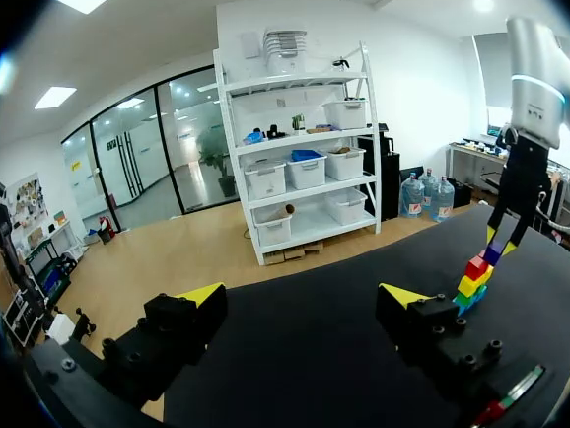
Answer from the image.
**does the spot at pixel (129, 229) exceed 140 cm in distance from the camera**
yes

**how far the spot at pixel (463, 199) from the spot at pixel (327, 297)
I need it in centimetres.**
261.0 cm

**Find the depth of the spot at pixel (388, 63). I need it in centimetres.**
167.0 cm

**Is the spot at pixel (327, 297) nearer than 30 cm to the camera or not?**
no

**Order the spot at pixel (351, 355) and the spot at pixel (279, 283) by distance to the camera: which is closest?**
the spot at pixel (351, 355)

